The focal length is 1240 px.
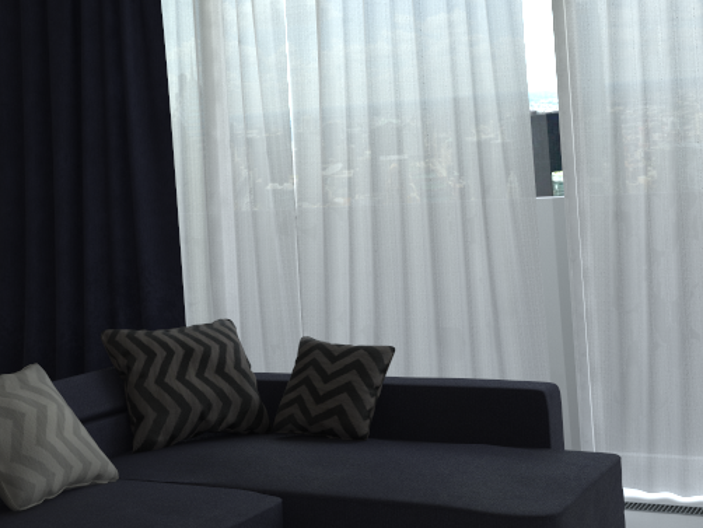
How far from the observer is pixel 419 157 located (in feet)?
17.5

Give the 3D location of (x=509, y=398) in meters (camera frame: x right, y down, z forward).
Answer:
(0.55, 0.47, 4.53)

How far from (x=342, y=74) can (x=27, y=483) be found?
245 centimetres

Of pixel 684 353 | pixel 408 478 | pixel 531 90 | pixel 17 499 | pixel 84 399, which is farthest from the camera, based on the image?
pixel 531 90

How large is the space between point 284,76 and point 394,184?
2.34 ft

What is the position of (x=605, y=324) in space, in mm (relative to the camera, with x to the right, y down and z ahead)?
(991, 228, 4996)

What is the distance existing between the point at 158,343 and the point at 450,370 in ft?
4.21

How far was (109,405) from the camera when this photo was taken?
4619 mm

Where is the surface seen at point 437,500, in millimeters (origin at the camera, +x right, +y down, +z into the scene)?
(250, 694, 3794)

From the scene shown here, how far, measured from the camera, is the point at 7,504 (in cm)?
375

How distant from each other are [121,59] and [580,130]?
7.50 ft

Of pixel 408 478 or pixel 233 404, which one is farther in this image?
pixel 233 404

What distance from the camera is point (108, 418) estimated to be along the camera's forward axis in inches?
181

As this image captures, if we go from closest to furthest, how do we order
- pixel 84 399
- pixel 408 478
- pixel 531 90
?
pixel 408 478, pixel 84 399, pixel 531 90

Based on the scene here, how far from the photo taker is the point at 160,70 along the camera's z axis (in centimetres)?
575

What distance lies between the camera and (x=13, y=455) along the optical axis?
3.80m

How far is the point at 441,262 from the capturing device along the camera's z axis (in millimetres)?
5272

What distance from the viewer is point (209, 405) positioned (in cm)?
471

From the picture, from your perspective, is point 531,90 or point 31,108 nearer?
point 531,90

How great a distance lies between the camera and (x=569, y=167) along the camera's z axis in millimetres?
5104

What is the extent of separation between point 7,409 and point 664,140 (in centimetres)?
265

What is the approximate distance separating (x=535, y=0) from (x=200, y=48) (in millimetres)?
1566

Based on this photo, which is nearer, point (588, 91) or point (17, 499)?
point (17, 499)
